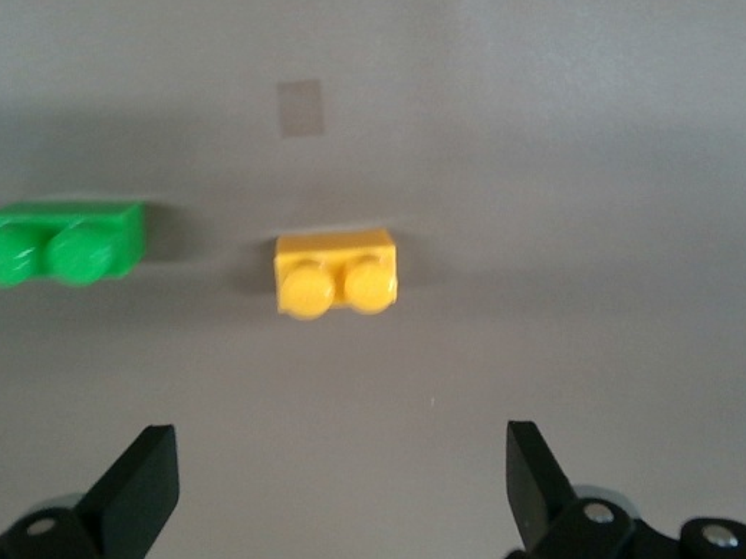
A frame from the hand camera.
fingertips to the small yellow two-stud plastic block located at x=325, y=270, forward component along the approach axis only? I'd say 0.127 m.
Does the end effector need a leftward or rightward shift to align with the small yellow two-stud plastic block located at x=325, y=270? Hmm, left.
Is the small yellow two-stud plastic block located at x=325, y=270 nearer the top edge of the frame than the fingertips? Yes.
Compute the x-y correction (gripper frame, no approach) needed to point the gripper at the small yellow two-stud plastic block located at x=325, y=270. Go 0.018 m left and 0.027 m up.
